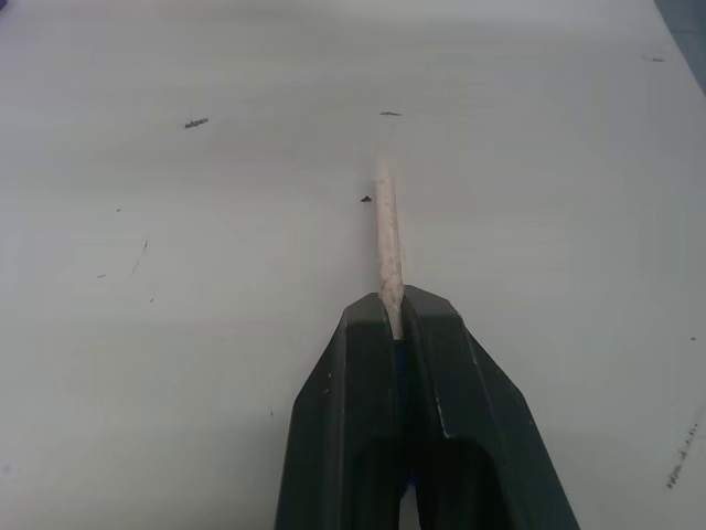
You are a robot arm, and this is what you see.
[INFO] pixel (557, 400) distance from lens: 92 millimeters.
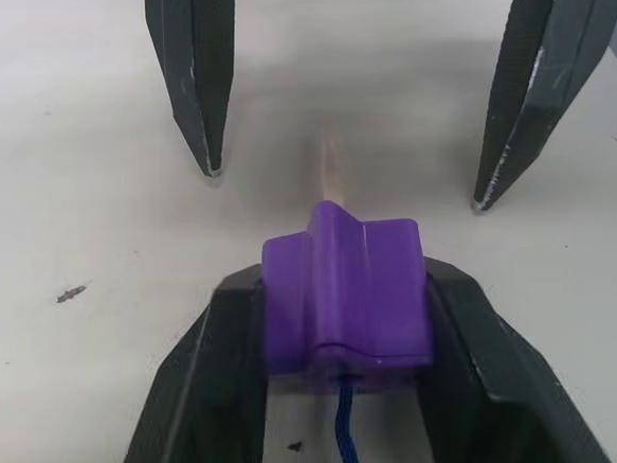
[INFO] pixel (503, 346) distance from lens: 62 millimeters.
